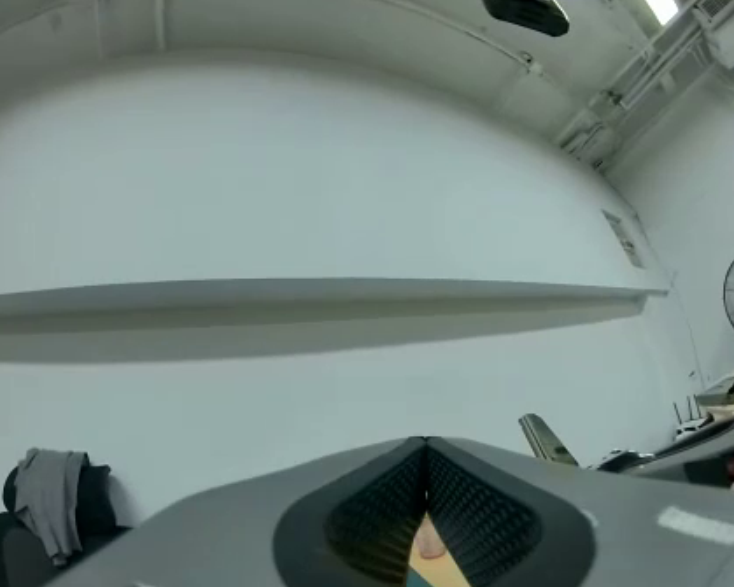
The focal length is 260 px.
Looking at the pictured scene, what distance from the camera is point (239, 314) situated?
787 mm

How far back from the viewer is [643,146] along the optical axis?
1.705 m

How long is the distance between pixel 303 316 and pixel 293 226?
0.266 metres

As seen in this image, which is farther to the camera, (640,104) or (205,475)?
(640,104)

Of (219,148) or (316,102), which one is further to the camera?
(316,102)

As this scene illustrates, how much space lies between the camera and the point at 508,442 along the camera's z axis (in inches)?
29.75

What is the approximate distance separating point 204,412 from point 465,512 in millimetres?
779

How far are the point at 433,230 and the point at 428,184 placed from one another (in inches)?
9.93

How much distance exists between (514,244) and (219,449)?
124.3cm

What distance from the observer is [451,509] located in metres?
0.077

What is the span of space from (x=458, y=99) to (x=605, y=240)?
1515mm

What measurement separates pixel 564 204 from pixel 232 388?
6.488 feet

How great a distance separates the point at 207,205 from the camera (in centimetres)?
74.1

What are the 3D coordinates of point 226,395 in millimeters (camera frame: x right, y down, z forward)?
(-389, 264, 678)

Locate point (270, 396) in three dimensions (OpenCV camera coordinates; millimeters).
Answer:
(-273, 276, 701)

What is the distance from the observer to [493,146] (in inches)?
56.07

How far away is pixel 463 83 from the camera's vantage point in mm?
1621

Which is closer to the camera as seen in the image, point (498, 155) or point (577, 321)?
point (577, 321)

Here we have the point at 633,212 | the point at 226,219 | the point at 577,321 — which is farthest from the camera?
the point at 633,212

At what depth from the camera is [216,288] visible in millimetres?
685

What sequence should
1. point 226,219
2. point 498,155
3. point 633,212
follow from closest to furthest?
1. point 226,219
2. point 498,155
3. point 633,212

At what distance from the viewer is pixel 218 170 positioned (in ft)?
2.658

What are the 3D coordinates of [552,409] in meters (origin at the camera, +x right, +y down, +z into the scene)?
(0.751, 0.483, 0.850)
